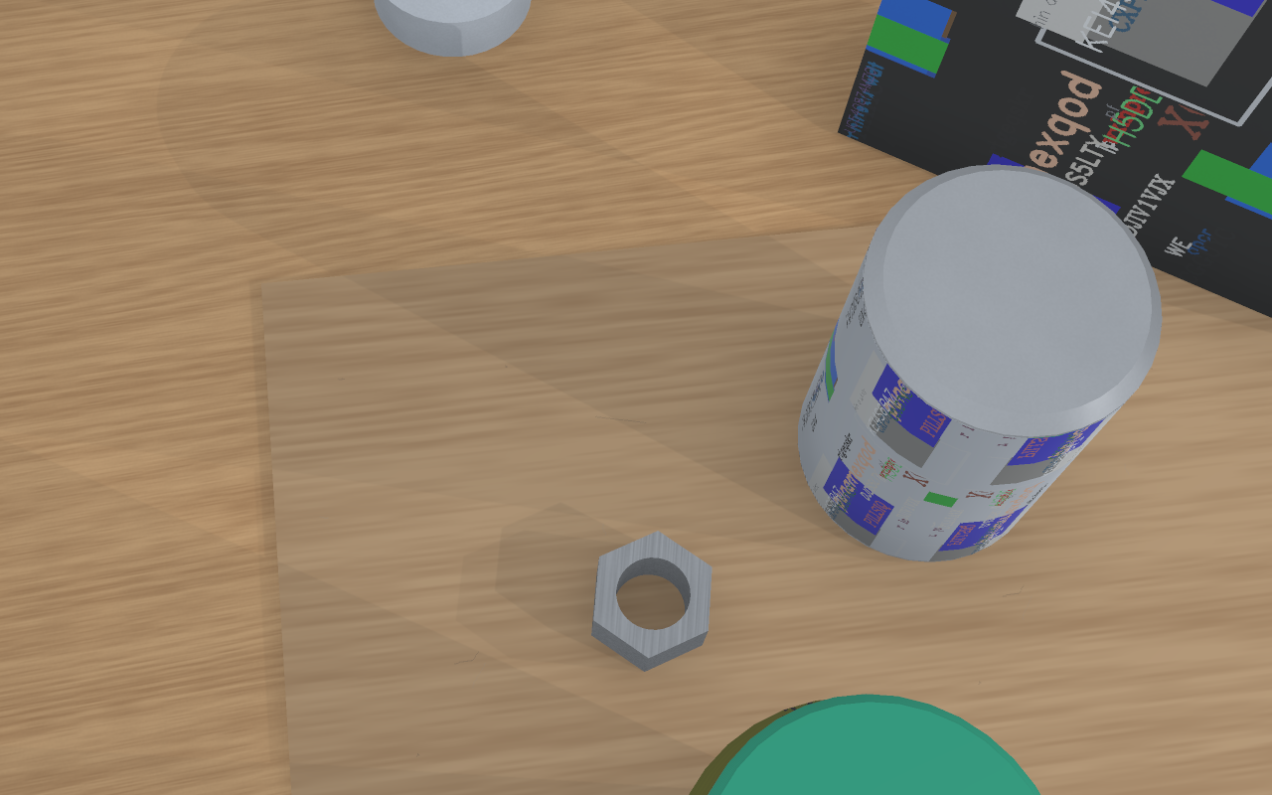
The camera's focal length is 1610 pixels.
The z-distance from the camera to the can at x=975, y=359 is 38 cm.
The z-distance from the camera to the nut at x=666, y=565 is 46 cm.
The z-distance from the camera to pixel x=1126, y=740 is 46 cm.
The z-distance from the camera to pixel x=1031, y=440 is 38 cm.
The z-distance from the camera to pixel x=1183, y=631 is 48 cm.
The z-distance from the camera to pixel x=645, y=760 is 45 cm.
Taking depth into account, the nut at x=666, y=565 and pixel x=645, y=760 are 5 cm apart.
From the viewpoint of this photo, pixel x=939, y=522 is 44 cm away.
